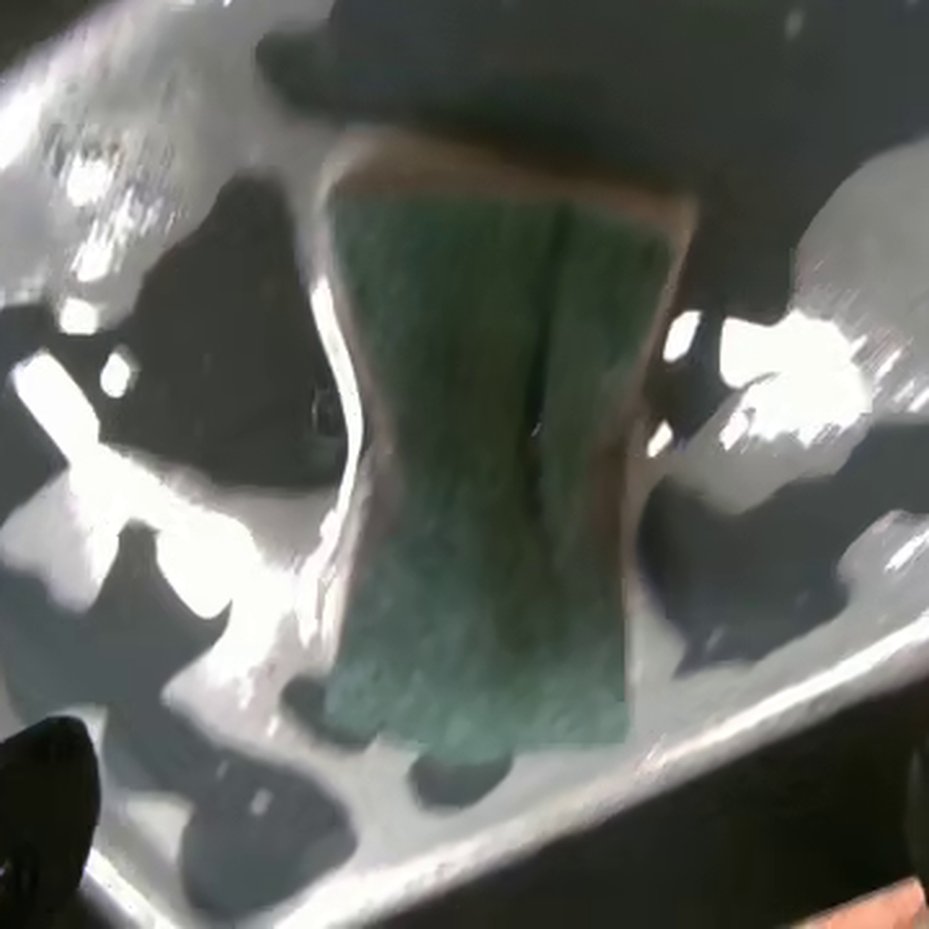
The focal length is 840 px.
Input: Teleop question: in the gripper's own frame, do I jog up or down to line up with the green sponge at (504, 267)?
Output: up
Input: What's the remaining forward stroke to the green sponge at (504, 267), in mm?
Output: 45
